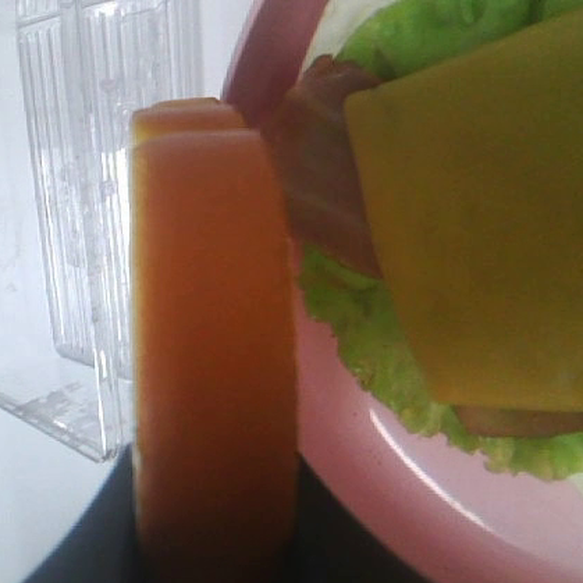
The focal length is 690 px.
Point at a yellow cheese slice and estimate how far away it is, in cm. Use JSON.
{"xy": [497, 153], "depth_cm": 14.8}
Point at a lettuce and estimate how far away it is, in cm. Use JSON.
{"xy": [347, 299], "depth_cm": 19.8}
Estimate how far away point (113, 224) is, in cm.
32.3
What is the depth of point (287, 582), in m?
0.084
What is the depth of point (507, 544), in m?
0.194
